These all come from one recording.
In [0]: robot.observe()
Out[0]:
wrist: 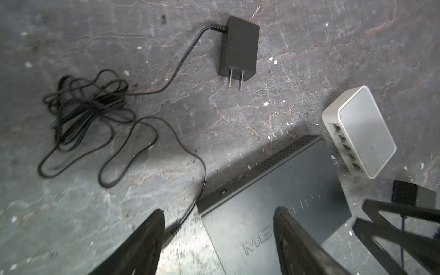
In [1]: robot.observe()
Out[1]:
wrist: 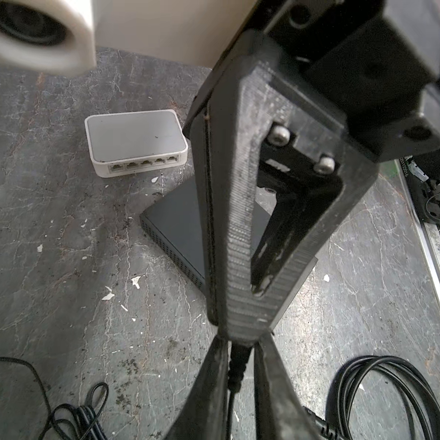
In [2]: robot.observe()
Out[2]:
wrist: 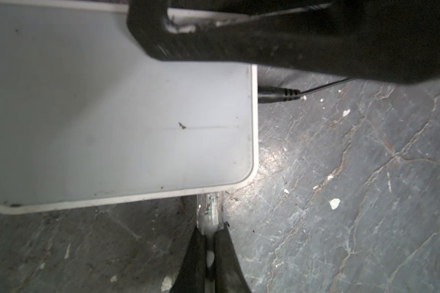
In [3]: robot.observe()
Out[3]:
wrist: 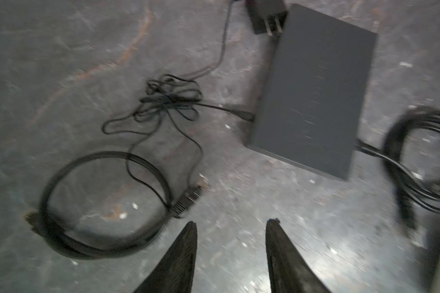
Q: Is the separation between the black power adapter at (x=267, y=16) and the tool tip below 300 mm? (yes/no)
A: yes
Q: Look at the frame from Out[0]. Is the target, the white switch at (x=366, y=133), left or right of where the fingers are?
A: Hmm, right.
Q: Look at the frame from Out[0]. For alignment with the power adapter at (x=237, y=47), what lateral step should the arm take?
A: Roughly 21 mm to the right for the power adapter at (x=237, y=47).
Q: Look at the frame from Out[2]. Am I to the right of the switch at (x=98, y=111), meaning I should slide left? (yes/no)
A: yes
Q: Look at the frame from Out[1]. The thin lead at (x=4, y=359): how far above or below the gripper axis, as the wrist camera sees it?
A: I'd say 88 mm down.
